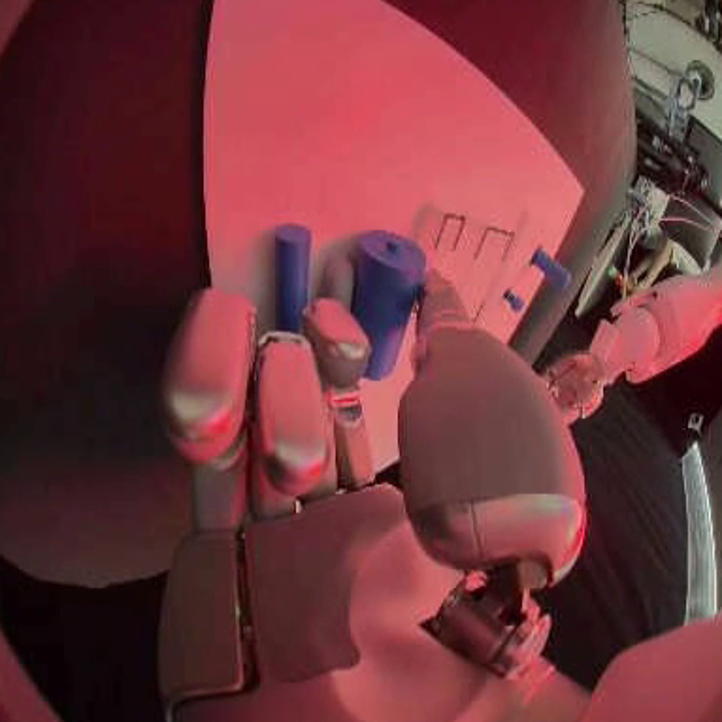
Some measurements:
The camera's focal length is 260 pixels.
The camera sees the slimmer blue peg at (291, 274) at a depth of 0.094 m.
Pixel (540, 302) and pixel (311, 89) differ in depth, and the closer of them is pixel (311, 89).
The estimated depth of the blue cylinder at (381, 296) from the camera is 0.109 m.
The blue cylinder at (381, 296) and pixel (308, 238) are 0.037 m apart.
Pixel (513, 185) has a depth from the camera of 0.155 m.
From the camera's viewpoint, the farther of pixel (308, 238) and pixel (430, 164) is pixel (430, 164).
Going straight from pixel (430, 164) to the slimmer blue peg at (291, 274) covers 0.085 m.
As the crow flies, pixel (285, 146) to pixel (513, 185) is 0.170 m.
